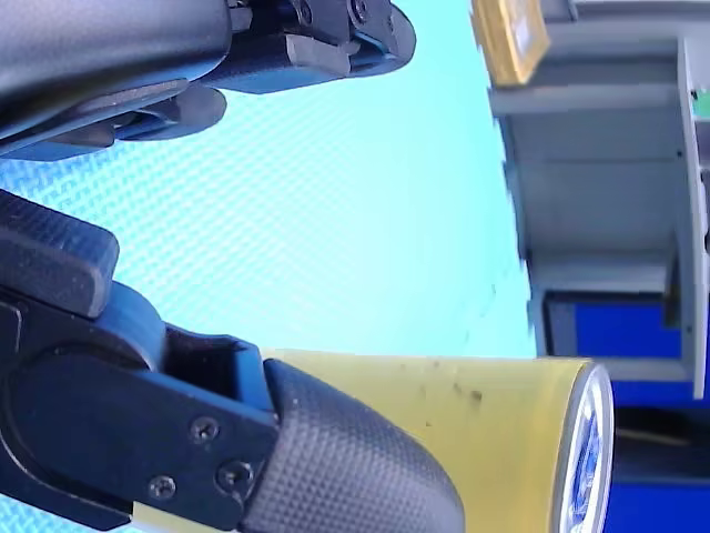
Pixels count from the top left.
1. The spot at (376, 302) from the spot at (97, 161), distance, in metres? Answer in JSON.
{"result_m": 0.169}
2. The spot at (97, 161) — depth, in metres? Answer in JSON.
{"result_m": 0.205}
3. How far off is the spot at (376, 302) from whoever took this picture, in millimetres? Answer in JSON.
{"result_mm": 341}
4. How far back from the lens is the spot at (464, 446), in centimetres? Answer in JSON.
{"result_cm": 13.2}
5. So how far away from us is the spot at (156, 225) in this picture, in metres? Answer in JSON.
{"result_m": 0.225}
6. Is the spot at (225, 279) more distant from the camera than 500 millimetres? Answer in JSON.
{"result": false}
